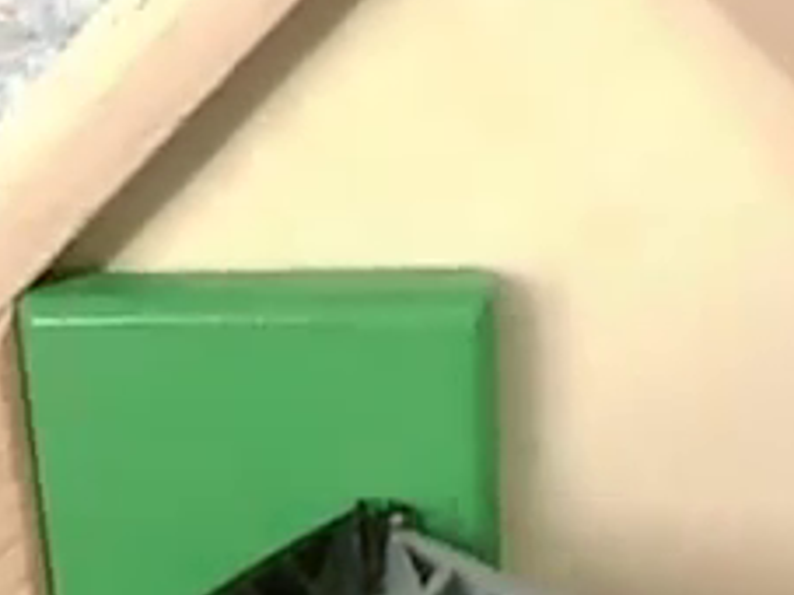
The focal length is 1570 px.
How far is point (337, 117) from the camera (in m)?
0.119
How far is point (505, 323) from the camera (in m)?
0.124
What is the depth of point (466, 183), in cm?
12.1
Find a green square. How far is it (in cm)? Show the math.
Location: (215, 414)
Edges: (39, 484), (494, 432)
Size in the image = √((494 - 39)² + (484 - 432)²) = 458 px
Physical size ≈ 3.6 cm
Distance from the camera = focal length · physical size / size in the image = 1570 · 3.6 / 458 = 12.3 cm
